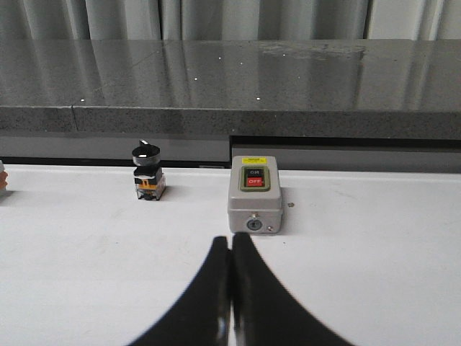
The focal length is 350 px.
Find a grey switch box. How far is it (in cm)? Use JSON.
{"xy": [255, 212], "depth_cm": 38.3}
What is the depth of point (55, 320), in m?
0.305
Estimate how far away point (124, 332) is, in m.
0.295
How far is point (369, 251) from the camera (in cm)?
37.5
